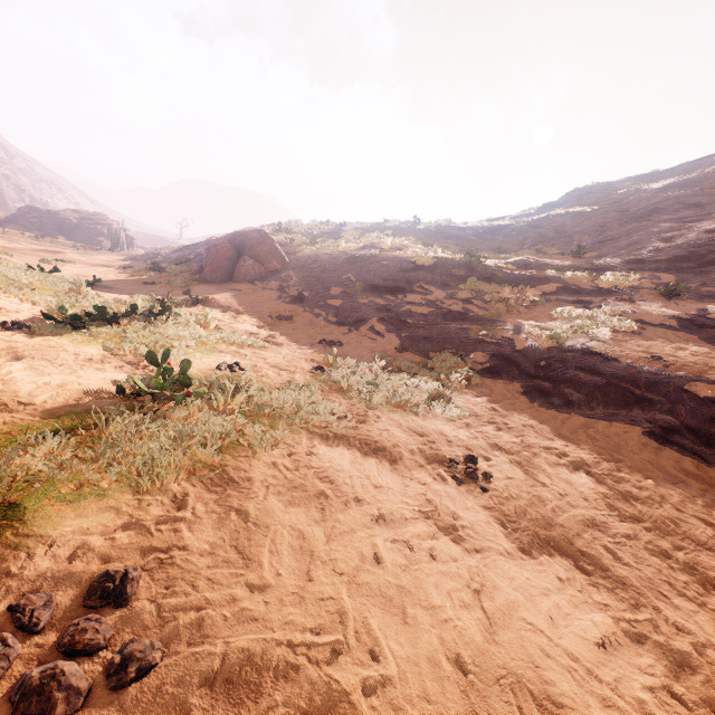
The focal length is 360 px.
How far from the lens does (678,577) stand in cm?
266

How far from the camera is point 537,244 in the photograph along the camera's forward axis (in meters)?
20.7

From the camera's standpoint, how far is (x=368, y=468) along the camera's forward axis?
3307mm

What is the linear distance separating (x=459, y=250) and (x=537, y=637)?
22537 millimetres

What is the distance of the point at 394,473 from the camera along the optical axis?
336 cm

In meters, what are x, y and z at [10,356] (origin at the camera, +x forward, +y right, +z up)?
(4.09, -3.97, 0.01)

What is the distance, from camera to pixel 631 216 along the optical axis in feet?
64.6

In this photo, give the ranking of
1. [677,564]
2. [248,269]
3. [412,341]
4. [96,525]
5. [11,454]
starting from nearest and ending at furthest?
[96,525] → [11,454] → [677,564] → [412,341] → [248,269]

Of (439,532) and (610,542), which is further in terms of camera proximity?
(610,542)

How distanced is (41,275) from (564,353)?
13.0m

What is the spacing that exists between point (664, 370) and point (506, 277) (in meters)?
7.25

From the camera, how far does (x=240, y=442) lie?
3250 mm

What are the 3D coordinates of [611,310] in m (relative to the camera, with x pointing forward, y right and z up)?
(8.77, 6.23, 1.16)

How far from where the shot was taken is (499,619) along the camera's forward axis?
195cm

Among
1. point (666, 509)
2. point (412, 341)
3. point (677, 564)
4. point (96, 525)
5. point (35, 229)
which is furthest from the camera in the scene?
point (35, 229)

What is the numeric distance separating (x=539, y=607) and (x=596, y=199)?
32640 mm

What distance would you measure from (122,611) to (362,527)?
4.60 ft

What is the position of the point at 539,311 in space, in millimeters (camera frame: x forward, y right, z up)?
(9820, 4987, 1274)

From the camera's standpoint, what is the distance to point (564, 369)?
664cm

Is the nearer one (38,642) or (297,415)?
(38,642)

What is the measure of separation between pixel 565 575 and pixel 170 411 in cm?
346

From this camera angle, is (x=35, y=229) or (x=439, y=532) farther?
(x=35, y=229)

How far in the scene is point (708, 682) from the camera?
1.82 metres
